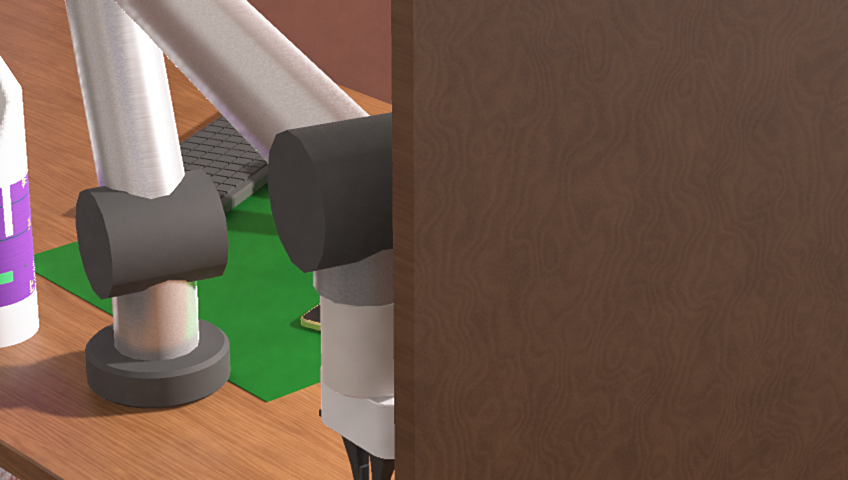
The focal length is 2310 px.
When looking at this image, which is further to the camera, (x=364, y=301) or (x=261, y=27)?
(x=261, y=27)

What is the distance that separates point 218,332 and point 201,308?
13.5cm

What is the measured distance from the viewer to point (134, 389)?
1.988m

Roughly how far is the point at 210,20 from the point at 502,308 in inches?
14.16

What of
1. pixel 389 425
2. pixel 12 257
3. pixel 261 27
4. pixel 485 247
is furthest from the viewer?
pixel 12 257

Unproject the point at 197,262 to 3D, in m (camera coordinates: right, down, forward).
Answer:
(-0.193, 0.019, 1.976)

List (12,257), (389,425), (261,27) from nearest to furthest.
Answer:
1. (389,425)
2. (261,27)
3. (12,257)

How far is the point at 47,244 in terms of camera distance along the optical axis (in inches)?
91.89

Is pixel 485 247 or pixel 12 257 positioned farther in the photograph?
pixel 12 257

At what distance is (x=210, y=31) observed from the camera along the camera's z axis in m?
1.707

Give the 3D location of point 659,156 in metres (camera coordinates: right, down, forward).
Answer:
(0.160, -0.057, 1.576)

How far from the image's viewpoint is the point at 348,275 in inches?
60.70

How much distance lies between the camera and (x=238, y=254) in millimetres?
2307

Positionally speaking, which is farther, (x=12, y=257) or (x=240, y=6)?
(x=12, y=257)

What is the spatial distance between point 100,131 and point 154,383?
0.220 meters

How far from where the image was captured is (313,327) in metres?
2.142

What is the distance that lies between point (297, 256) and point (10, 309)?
0.631m

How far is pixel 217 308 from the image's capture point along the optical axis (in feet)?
7.179

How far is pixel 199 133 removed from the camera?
8.452 feet

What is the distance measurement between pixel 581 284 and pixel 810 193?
24.1 cm

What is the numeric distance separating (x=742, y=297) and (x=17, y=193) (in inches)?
28.19

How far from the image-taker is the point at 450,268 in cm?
146.7

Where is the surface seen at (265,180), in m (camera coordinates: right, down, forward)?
(-0.170, -0.064, 2.475)
